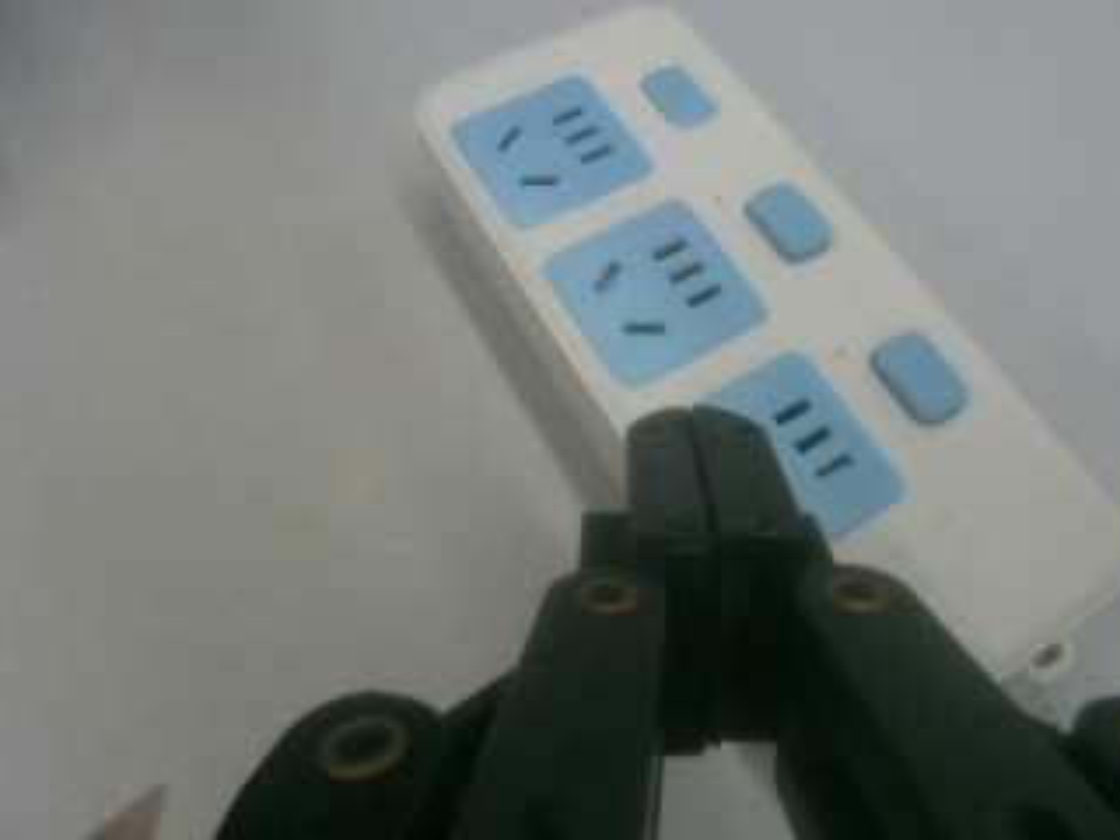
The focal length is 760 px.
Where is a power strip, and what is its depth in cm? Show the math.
Location: (757, 299)
Endpoints: (495, 64), (1017, 667)
Span in pixels = √((1017 − 495)² + (667 − 64)²) = 798 px
Physical span ≈ 16.3 cm
Distance = focal length × physical span ÷ span in pixels = 760 × 16.3 ÷ 798 = 15.5 cm
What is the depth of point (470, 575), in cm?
15.7
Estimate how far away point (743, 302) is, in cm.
15.1
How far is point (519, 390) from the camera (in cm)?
17.4
